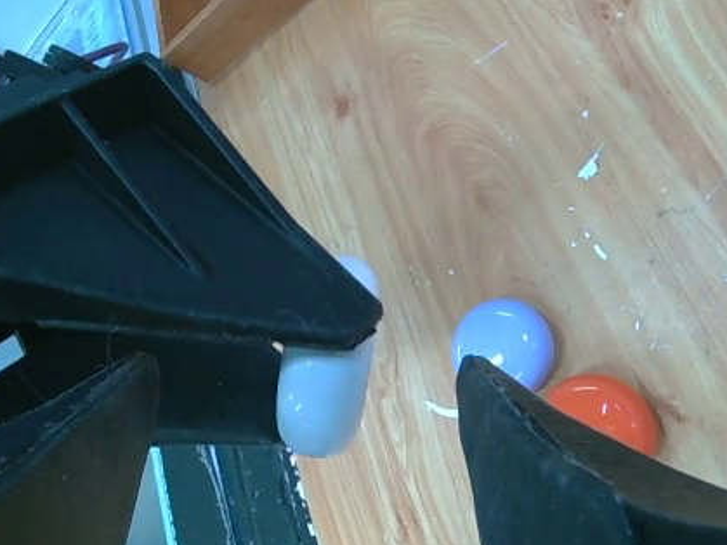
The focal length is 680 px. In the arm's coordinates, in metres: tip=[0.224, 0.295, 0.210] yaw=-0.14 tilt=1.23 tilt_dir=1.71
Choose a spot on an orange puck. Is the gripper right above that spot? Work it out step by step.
Orange puck: pixel (604, 401)
Going straight down, the gripper lands at: (305, 372)
Error right in the image ≈ 0.011 m
Error up in the image ≈ 0.007 m (as if seen from straight overhead; perspective puts the point's pixel below the landing spot)
Image right, in the arm's axes = (cos(yaw), sin(yaw)) = (cos(-0.14), sin(-0.14)) = (0.990, -0.140)
Image up, in the arm's axes = (-sin(yaw), cos(yaw)) = (0.140, 0.990)
Move = error right × image right + error up × image up = 0.011 × (0.990, -0.140) + 0.007 × (0.140, 0.990) = (0.012, 0.005) m
New position = tip + move = (0.224, 0.295) + (0.012, 0.005) = (0.236, 0.300) m
Distance to move = √(0.012² + 0.005²) = 0.013 m
Lined up (within 0.02 m)? 0.013 < 0.02, so yes
